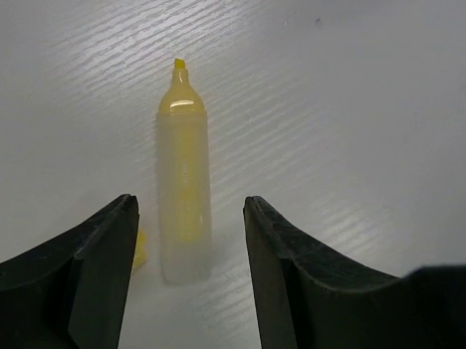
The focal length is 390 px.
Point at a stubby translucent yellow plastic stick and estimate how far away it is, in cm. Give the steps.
Position in the image: (182, 175)
Edges: (178, 59), (186, 282)
Span in pixels = √((186 - 178)² + (282 - 59)²) = 223 px
Physical span ≈ 10.7 cm
Depth = focal length × physical span / span in pixels = 390 × 10.7 / 223 = 18.7 cm
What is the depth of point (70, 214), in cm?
18.1
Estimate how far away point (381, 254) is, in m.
0.202
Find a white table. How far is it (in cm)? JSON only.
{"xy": [381, 66], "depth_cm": 20.4}
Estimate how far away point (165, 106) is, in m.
0.181
